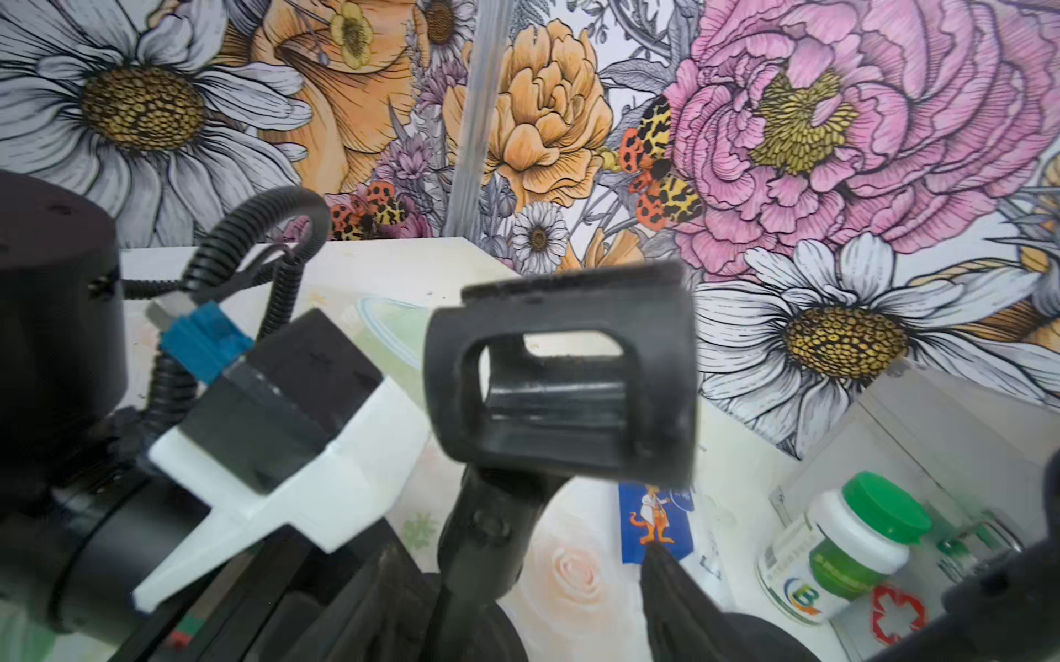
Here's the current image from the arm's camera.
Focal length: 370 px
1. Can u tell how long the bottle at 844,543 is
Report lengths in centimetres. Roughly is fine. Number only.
11
